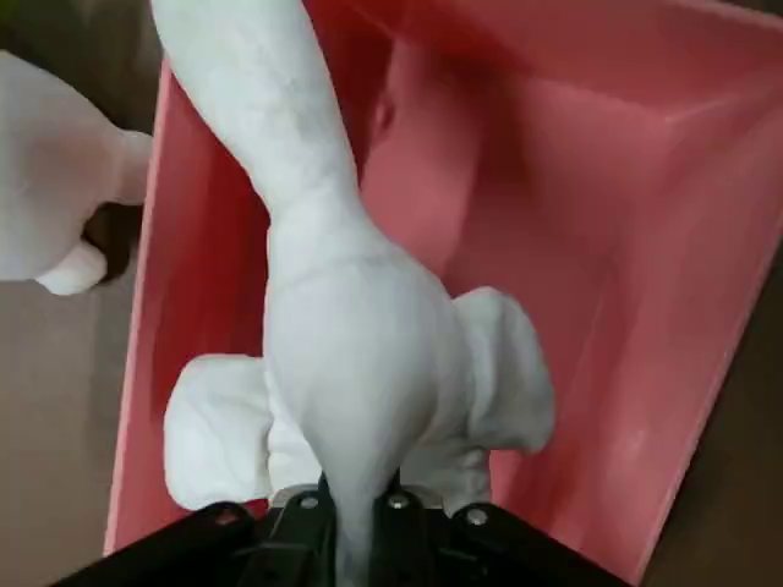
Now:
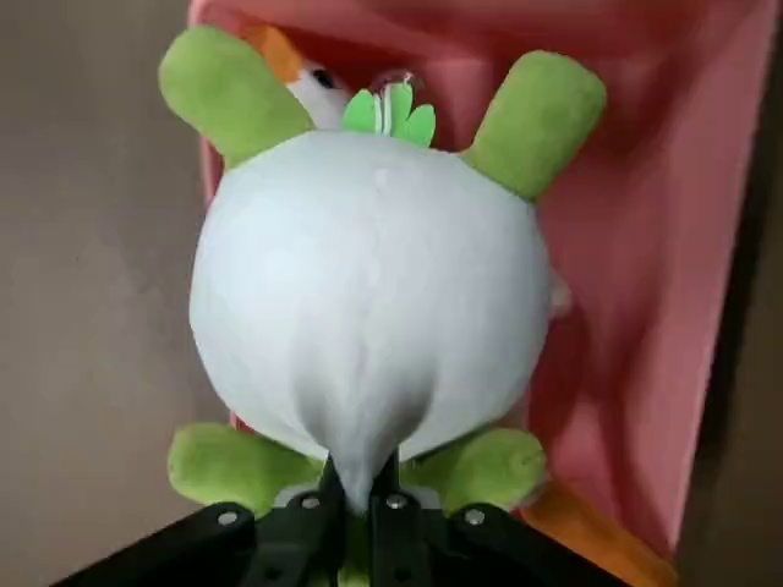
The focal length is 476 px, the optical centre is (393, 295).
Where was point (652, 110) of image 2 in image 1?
[674, 168]
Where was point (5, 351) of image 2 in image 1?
out of view
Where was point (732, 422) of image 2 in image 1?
[677, 514]
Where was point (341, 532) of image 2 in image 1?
on the gripper
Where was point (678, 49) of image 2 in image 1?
[719, 107]
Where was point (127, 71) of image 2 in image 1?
out of view
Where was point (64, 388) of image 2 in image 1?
out of view
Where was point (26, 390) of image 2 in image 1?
out of view
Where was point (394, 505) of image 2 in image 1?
on the gripper
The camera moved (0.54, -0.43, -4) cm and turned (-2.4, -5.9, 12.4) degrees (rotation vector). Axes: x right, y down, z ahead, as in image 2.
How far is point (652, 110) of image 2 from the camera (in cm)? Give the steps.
Match in image 1: (674, 168)
Lens distortion: small
With the camera's turn undone = (674, 168) rotated by (2.4, 5.9, -12.4) degrees = (709, 69)
Shift in x = 709 - 652 = 57 px
Pixels from centre = 709 - 393 = 316 px
Depth = (focal length * move right - pixels from centre * move ahead) / shift = (476 * 0.54 - 316 * (-4)) / 57 = (257.04 - (-1264)) / 57 = 1521.04 / 57 = 26.7 cm
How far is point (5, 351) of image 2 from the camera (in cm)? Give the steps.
Match in image 1: out of view, so can't triangulate
Estimated depth ~ 35.9 cm
